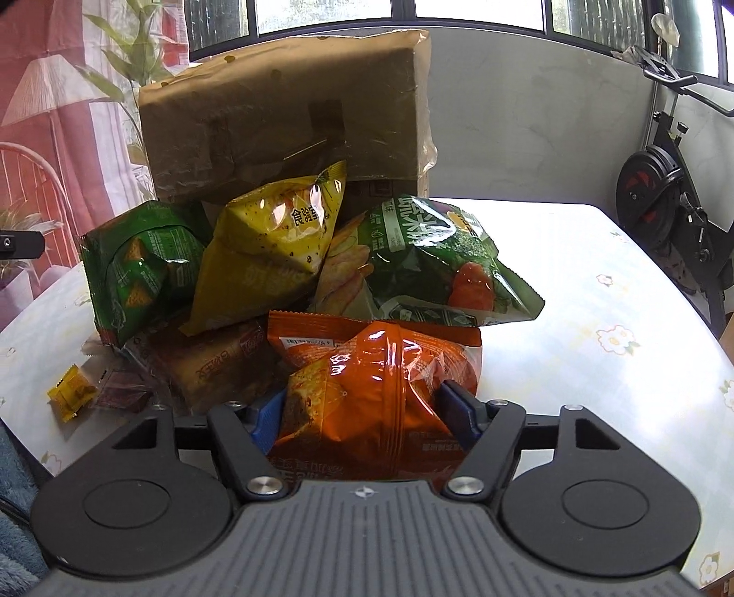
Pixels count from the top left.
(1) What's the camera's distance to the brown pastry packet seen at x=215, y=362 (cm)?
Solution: 19.6 centimetres
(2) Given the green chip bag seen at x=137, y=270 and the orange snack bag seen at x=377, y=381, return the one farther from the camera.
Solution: the green chip bag
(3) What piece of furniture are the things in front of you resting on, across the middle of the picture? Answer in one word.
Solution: Table
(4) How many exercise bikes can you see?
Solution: You can see one exercise bike.
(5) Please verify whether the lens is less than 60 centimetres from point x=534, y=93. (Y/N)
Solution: N
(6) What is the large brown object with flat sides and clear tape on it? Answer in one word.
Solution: Box
